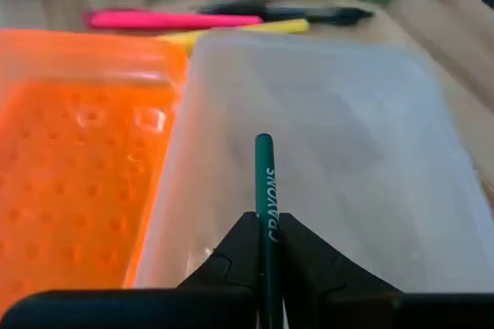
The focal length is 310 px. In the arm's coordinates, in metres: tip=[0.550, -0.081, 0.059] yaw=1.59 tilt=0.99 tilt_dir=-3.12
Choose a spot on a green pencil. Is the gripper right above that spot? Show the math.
Green pencil: pixel (264, 183)
Going straight down, the gripper lands at: (273, 230)
Error right in the picture ≈ -0.003 m
Error up in the picture ≈ 0.010 m
Picture right, in the arm's axes = (cos(yaw), sin(yaw)) = (cos(1.59), sin(1.59)) = (-0.019, 1.000)
Picture up, in the arm's axes = (-sin(yaw), cos(yaw)) = (-1.000, -0.019)
Move = error right * picture right + error up * picture up = -0.003 * (-0.019, 1.000) + 0.010 * (-1.000, -0.019) = (-0.010, -0.003) m
Goal = tip + move = (0.550, -0.081) + (-0.010, -0.003) = (0.540, -0.084) m
Distance to move = sqrt((-0.010)^2 + (-0.003)^2) = 0.010 m
Lined up (within 0.02 m)? 0.010 < 0.02, so yes
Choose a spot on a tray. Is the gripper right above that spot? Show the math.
Tray: pixel (359, 145)
Going straight down, the gripper lands at: (273, 230)
Error right in the picture ≈ 0.061 m
Error up in the picture ≈ 0.080 m
Picture right, in the arm's axes = (cos(yaw), sin(yaw)) = (cos(1.59), sin(1.59)) = (-0.019, 1.000)
Picture up, in the arm's axes = (-sin(yaw), cos(yaw)) = (-1.000, -0.019)
Move = error right * picture right + error up * picture up = 0.061 * (-0.019, 1.000) + 0.080 * (-1.000, -0.019) = (-0.081, 0.059) m
Goal = tip + move = (0.550, -0.081) + (-0.081, 0.059) = (0.469, -0.022) m
Distance to move = sqrt((-0.081)^2 + 0.059^2) = 0.100 m
Lined up (within 0.02 m)? 0.100 >= 0.02, so no
